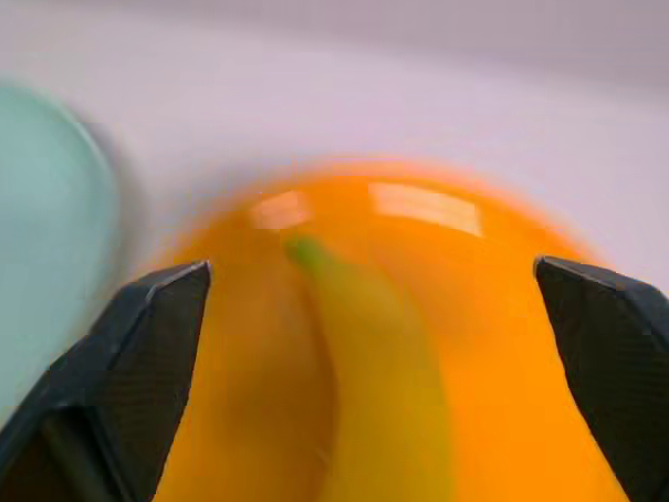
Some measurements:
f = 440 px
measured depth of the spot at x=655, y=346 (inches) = 2.5
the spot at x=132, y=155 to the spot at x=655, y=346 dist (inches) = 8.1
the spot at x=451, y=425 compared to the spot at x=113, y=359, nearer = spot at x=113, y=359
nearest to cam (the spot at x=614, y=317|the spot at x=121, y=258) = spot at x=614, y=317
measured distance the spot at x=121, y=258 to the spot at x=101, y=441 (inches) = 5.0
